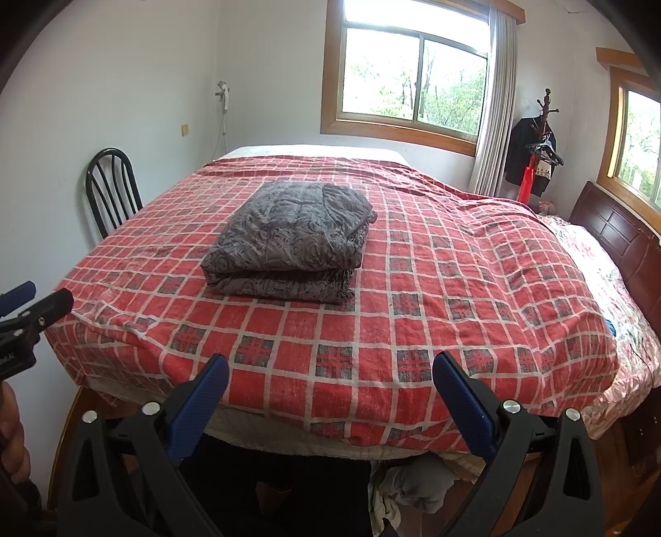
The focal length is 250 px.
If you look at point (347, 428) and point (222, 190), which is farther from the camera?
point (222, 190)

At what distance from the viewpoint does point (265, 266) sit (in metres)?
0.309

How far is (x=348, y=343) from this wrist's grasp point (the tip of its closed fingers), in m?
0.173

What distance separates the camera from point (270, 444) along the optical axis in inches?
11.38

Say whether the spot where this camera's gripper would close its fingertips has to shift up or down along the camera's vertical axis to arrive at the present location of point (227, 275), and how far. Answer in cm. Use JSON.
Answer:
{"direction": "up", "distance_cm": 4.5}

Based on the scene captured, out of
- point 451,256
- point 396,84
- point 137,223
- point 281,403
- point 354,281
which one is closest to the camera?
point 281,403

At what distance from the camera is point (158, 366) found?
25.9 cm

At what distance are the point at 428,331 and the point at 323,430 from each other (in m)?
0.183

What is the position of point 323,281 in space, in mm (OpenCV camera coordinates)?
(-9, 0, 339)

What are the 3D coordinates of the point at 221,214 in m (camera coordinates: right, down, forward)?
(-0.273, -0.169, 0.580)

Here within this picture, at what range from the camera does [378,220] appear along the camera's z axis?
56.4 cm

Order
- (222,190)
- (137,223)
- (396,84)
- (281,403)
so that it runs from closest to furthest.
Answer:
(281,403) < (137,223) < (222,190) < (396,84)

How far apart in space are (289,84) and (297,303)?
7.110 ft

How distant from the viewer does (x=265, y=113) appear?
180.5 centimetres

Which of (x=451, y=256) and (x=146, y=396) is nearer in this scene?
(x=146, y=396)

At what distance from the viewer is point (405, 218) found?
583 mm

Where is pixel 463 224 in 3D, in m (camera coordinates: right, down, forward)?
(0.362, -0.157, 0.610)

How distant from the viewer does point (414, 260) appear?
443mm

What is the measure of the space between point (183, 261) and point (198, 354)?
220 millimetres

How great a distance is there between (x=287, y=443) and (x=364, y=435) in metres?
0.108

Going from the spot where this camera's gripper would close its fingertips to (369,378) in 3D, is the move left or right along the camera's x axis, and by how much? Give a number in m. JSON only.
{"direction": "right", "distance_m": 0.042}

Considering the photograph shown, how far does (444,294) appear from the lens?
14.71 inches

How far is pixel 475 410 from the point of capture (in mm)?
77

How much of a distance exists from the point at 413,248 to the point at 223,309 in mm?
359

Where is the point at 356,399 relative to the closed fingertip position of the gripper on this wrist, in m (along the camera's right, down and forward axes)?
(0.027, 0.090, 0.122)

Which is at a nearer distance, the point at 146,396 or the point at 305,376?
the point at 305,376

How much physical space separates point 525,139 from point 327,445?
2725 millimetres
